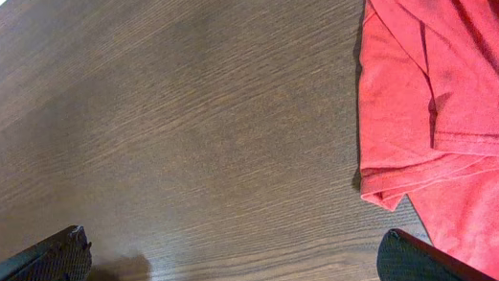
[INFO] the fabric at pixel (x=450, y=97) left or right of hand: right
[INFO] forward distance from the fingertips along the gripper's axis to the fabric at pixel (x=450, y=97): 14.8 cm
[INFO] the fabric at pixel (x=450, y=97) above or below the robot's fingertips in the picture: above
